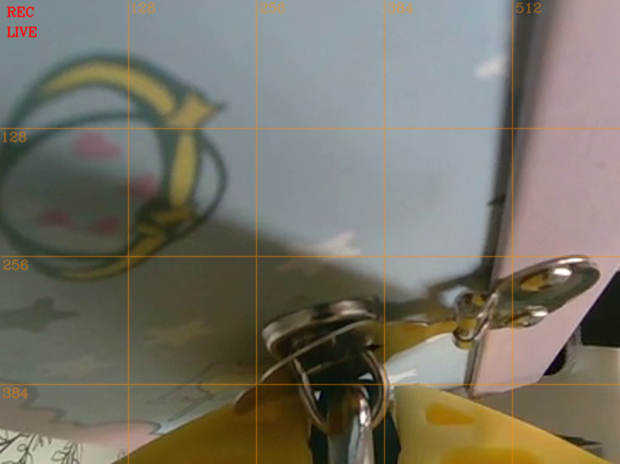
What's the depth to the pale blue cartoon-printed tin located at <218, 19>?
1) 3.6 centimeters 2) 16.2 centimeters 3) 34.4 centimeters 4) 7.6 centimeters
1) 3.6 centimeters
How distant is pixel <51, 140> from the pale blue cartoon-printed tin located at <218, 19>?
1.5 centimeters
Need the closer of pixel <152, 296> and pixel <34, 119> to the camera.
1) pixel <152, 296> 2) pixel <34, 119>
2) pixel <34, 119>
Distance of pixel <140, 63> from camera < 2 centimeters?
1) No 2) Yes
1) No
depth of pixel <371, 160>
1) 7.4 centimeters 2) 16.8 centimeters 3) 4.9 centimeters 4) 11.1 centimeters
3) 4.9 centimeters
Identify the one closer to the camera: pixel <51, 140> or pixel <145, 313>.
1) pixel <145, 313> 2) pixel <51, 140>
2) pixel <51, 140>
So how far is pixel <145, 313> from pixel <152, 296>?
0.4 centimeters
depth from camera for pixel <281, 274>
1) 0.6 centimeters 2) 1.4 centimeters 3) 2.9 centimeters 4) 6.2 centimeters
4) 6.2 centimeters
